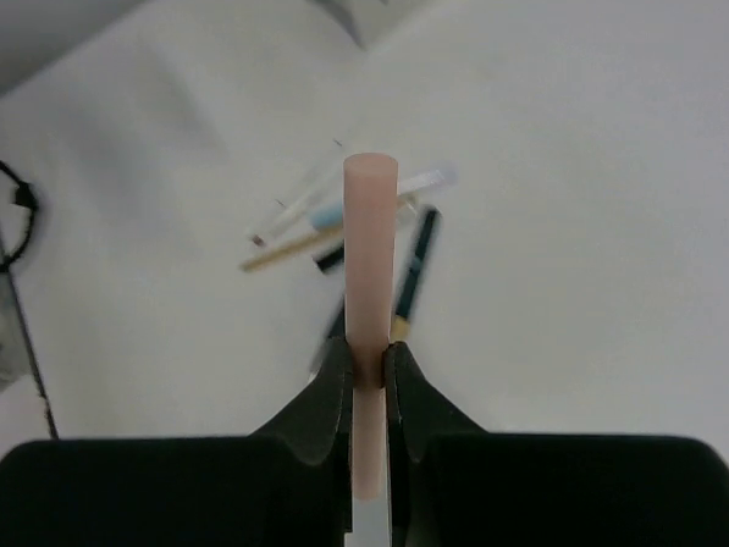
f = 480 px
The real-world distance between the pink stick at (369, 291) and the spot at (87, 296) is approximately 39.7cm.
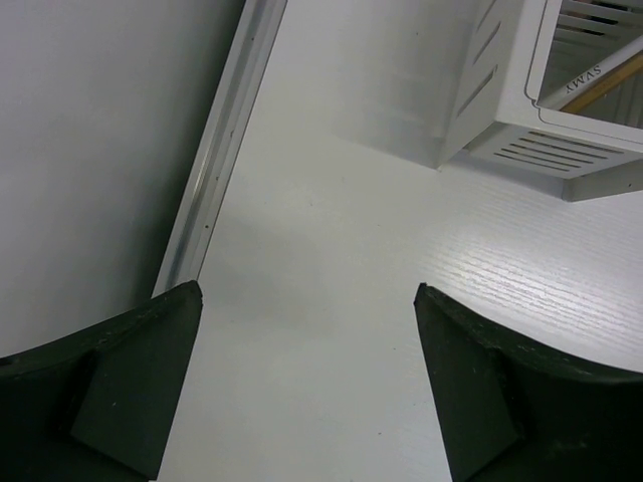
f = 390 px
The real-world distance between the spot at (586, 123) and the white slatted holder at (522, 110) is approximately 2.8cm.
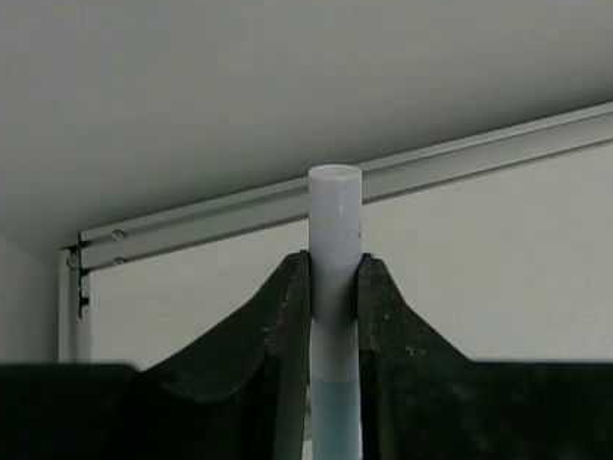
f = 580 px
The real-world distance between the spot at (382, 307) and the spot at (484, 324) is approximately 40.0cm.
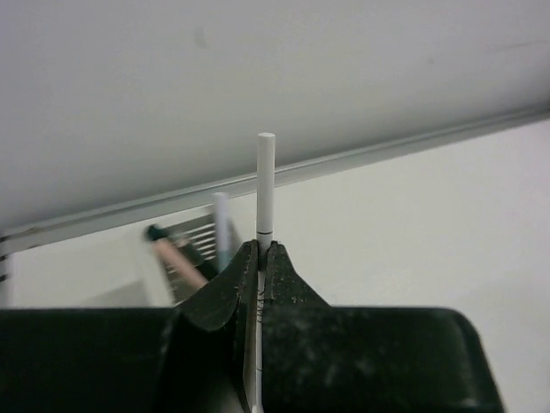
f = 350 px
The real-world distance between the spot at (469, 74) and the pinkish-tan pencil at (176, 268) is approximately 64.0cm.
